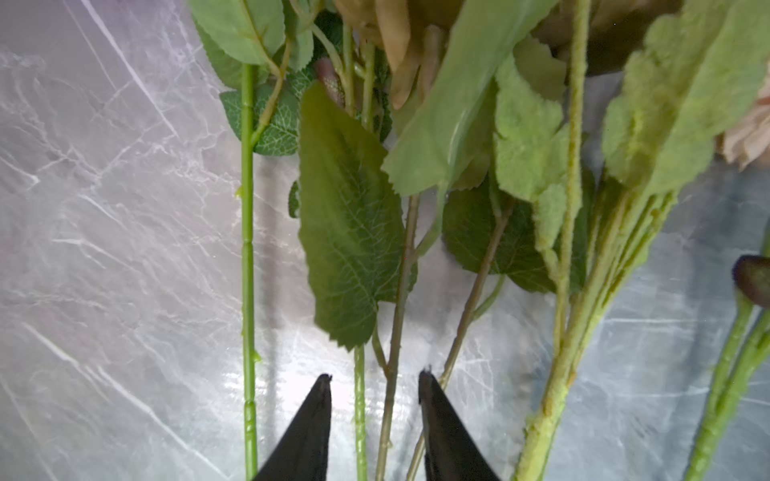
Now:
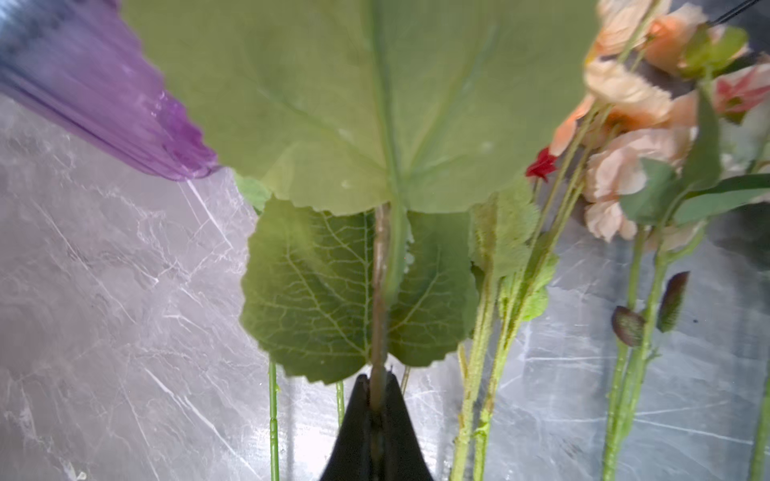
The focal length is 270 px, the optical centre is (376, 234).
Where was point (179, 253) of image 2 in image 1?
[77, 136]
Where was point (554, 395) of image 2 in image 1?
[632, 366]
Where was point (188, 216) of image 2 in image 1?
[91, 71]
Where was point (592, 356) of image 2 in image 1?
[684, 319]
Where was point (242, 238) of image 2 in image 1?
[193, 119]
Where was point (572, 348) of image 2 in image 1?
[663, 307]
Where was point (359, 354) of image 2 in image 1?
moved
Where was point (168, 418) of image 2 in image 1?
[71, 399]
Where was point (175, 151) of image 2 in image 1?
out of view
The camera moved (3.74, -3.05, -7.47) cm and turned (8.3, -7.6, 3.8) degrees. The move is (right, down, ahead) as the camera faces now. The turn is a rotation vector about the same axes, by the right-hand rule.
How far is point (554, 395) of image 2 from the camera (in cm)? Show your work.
In image 1: (632, 366)
Lens distortion: small, but non-square pixels can throw off triangulation
Depth by eye: about 19.3 cm
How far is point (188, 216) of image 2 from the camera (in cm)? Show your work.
In image 1: (91, 71)
Lens distortion: small, but non-square pixels can throw off triangulation
Depth by eye: about 23.6 cm
